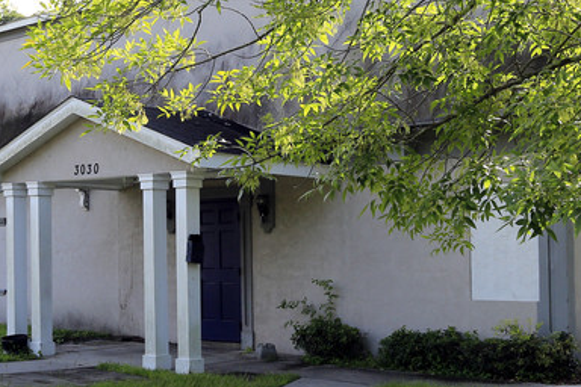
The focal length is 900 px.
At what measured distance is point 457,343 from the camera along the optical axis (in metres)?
9.75

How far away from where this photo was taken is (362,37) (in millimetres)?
5499

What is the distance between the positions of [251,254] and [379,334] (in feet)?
7.01

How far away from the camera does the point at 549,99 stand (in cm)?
438

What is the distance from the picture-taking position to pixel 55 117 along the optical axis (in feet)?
34.5

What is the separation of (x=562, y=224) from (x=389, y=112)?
4822 millimetres

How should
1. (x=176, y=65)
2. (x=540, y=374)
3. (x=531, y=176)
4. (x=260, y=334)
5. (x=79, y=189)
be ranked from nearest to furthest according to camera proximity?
(x=531, y=176) → (x=176, y=65) → (x=540, y=374) → (x=260, y=334) → (x=79, y=189)

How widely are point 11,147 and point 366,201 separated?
445 cm

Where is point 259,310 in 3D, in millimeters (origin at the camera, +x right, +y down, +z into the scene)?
(-411, 1534, 11817)

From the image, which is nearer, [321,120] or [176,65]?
[321,120]

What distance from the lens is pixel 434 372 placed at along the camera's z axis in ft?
32.2

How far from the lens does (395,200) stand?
4.61 metres

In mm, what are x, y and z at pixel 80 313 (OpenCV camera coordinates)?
(-3326, 1901, 14230)

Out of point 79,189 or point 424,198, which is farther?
point 79,189

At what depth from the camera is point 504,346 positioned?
941 centimetres

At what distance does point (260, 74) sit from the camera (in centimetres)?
586

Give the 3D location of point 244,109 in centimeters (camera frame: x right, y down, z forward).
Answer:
(-61, -111, 1173)

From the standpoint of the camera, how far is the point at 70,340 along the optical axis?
13075mm

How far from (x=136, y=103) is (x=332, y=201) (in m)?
5.36

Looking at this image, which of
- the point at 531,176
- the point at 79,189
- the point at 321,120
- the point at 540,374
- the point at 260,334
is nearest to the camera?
the point at 531,176

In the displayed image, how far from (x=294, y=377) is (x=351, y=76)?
4.87m

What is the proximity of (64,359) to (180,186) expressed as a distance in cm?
296

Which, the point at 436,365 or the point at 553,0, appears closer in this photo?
the point at 553,0
